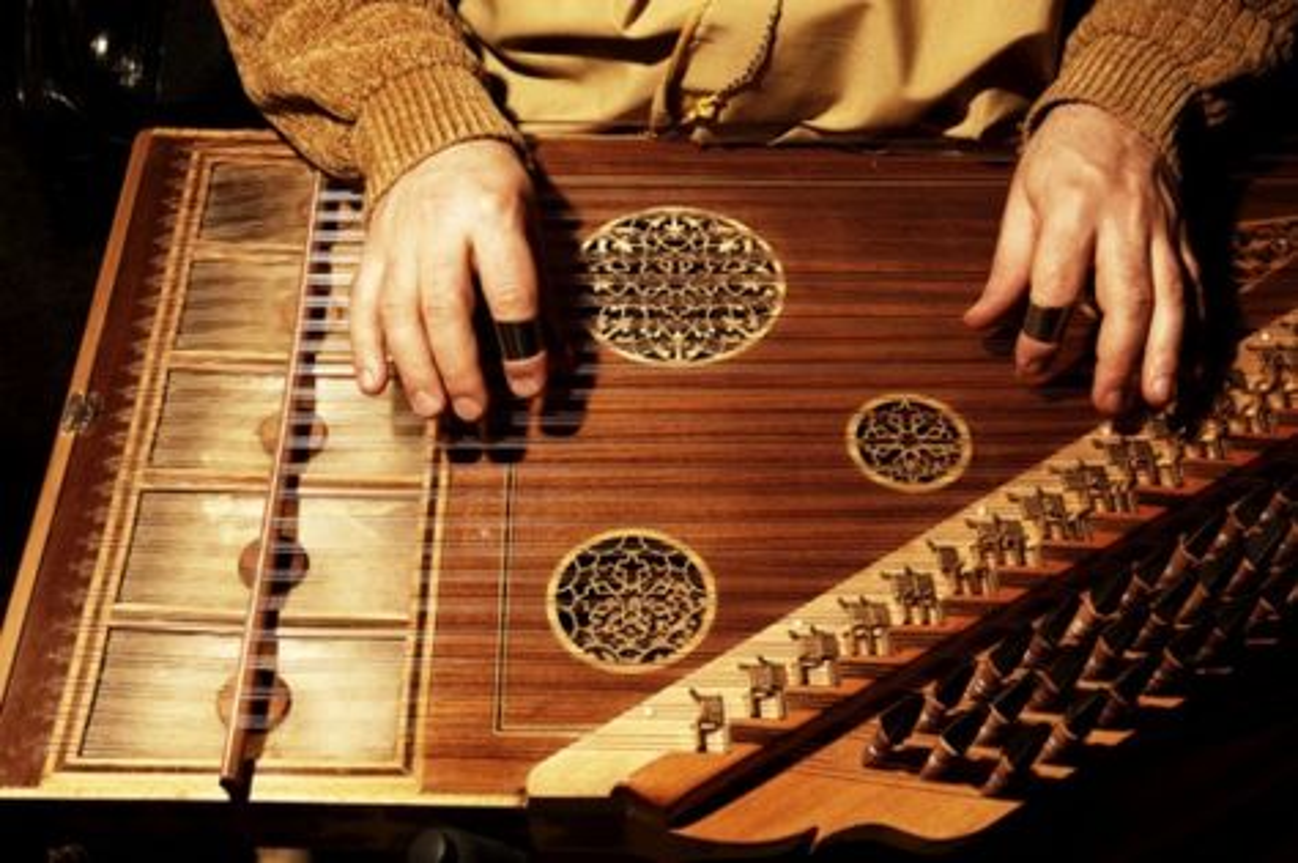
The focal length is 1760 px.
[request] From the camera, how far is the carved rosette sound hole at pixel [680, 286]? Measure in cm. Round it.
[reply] 94 cm.
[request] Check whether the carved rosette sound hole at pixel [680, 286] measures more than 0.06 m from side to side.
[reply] Yes.
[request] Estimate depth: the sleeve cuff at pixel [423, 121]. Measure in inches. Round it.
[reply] 36 in.
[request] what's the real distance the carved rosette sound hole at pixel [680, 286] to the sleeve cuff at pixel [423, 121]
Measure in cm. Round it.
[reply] 16 cm.
